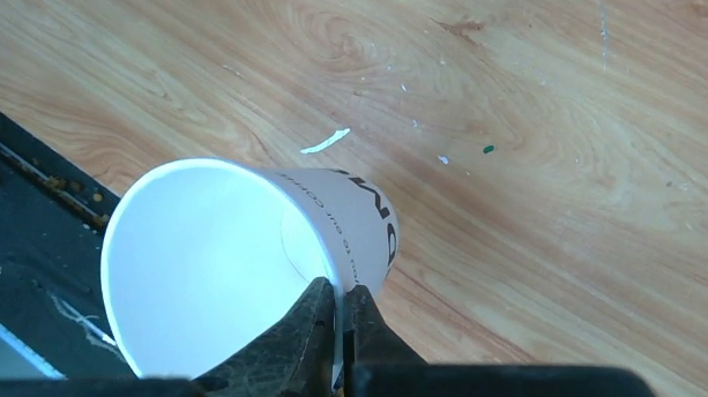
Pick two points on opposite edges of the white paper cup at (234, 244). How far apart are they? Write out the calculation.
Physical size ≈ 10.3 cm
Opposite edges: (105, 305), (368, 183)
Size in the image = √((368 − 105)² + (305 − 183)²) = 290 px
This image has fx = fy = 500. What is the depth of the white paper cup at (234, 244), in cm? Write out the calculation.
Distance from the camera = focal length × physical size ÷ size in the image = 500 × 10.3 ÷ 290 = 17.8 cm
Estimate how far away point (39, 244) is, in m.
0.375
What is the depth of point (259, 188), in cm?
19.2
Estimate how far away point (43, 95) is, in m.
0.359
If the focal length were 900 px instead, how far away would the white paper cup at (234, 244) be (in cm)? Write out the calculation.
Distance from the camera = focal length × physical size ÷ size in the image = 900 × 10.3 ÷ 290 = 32.0 cm
